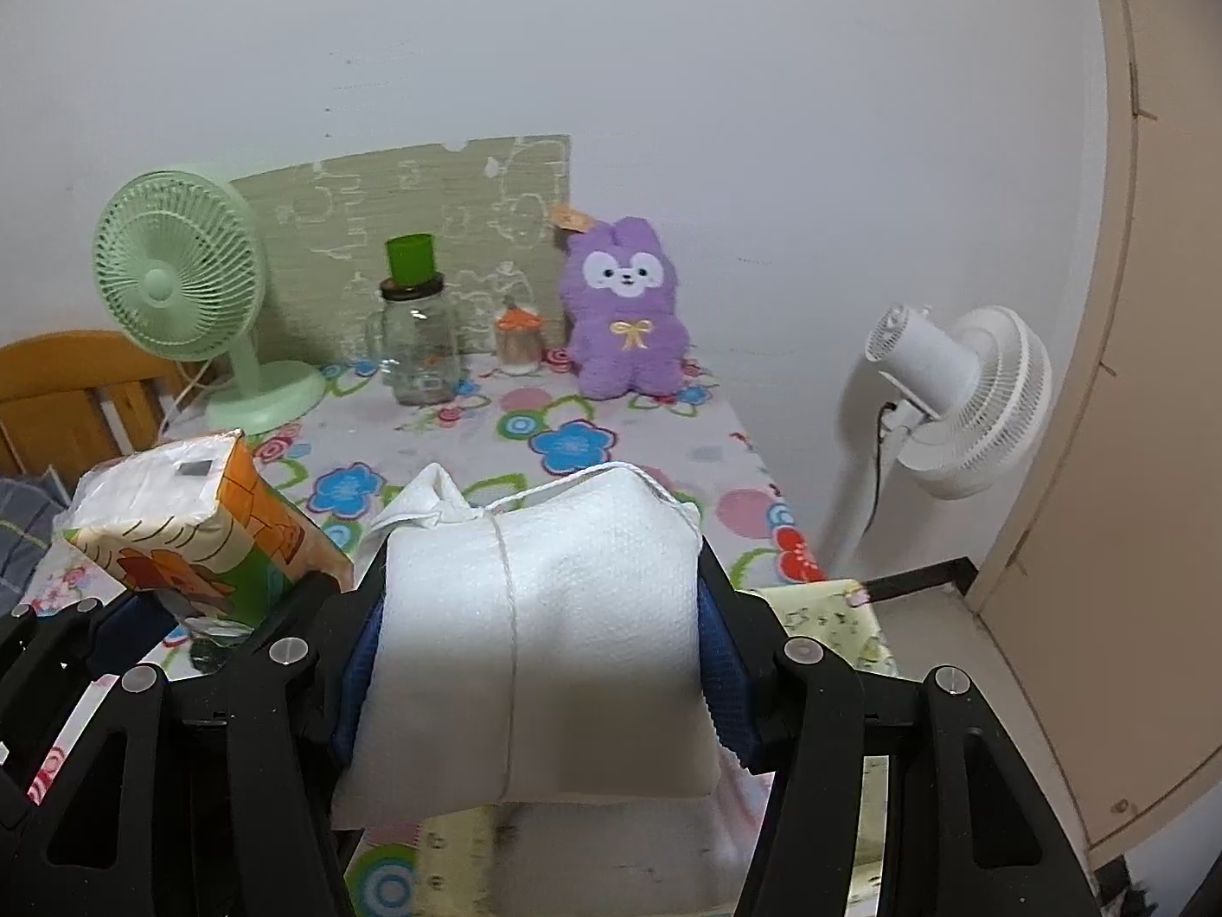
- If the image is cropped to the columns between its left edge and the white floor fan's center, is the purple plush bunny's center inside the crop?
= yes
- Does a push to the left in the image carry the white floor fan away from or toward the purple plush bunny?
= toward
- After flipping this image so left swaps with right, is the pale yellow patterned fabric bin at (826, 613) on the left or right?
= left
